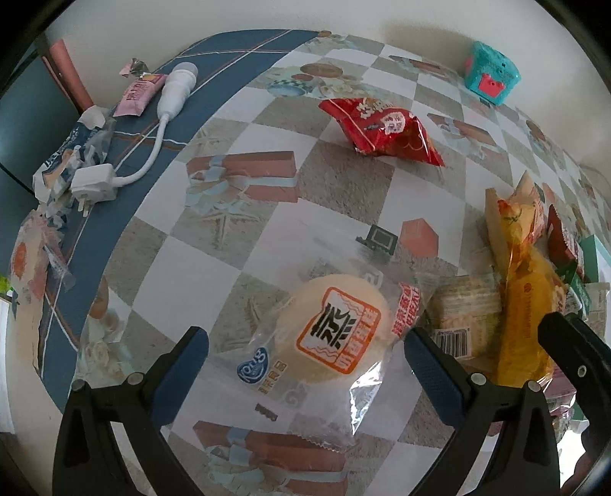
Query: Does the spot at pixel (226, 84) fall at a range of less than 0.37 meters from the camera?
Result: Yes.
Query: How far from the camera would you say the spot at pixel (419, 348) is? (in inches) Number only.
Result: 3.5
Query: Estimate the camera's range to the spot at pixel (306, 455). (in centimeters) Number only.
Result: 10.5
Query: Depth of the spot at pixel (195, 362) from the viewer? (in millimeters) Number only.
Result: 89
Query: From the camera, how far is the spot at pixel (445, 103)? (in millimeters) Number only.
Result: 200
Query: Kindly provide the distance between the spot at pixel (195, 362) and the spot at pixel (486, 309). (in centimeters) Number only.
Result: 16.0
